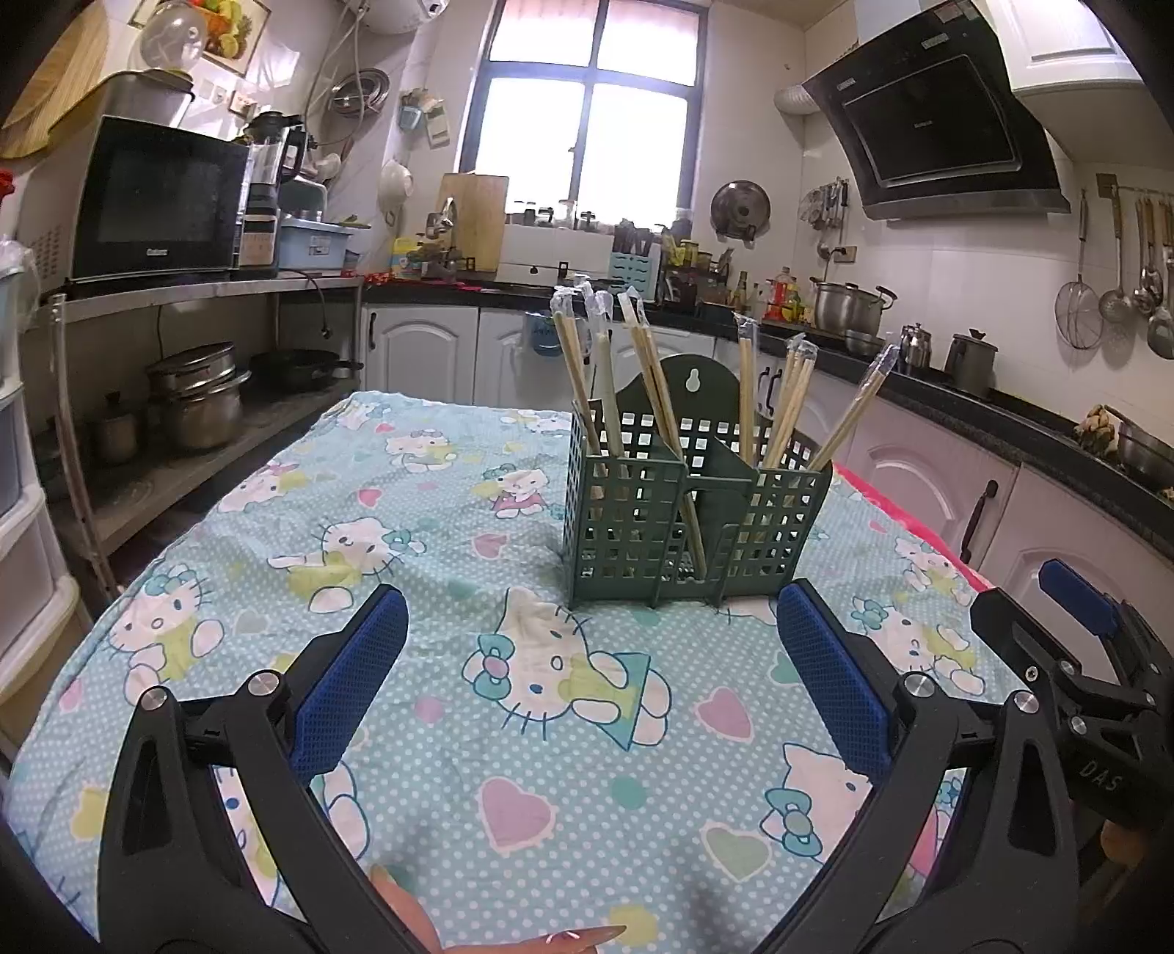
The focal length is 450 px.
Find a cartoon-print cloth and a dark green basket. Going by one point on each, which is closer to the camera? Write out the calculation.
Cartoon-print cloth: at (544, 766), depth ≈ 17.2 cm
Dark green basket: at (625, 544), depth ≈ 28.0 cm
Depths: 17.2 < 28.0
Closer to the camera: cartoon-print cloth
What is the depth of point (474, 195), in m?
1.67
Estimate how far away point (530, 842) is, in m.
0.13
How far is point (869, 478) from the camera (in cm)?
71.8
